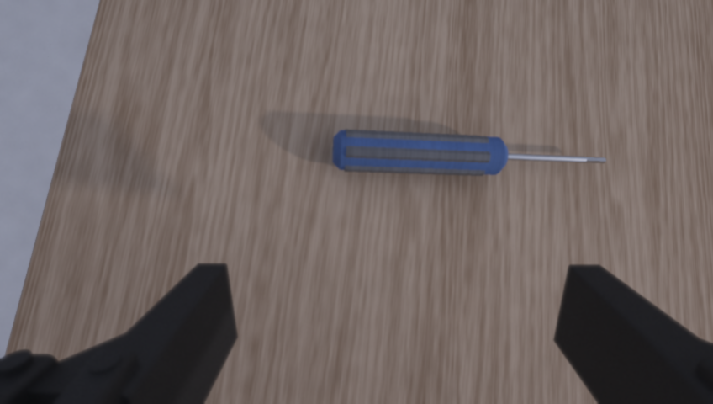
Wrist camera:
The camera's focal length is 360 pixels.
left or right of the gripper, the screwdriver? Right, judging by the image.
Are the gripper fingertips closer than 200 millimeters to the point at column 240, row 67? Yes
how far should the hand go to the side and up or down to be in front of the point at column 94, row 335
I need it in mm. About 114 millimeters left and 39 millimeters down.
